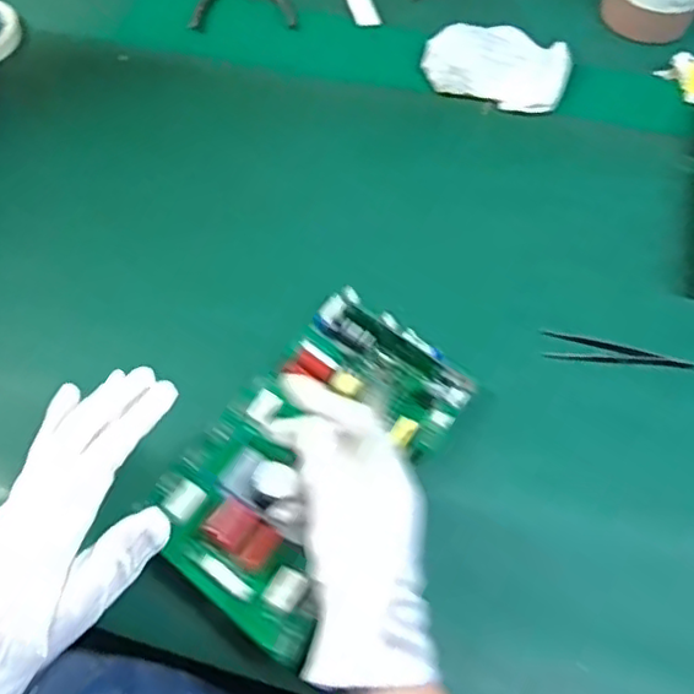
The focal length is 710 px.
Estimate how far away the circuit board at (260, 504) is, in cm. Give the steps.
Opposite edges: (394, 317), (211, 605)
Actual size ≈ 21.9 cm
Size in pixels = √((394 - 211)² + (605 - 317)²) = 341 px
Depth = focal length · actual size / size in pixels = 710 · 21.9 / 341 = 45.6 cm
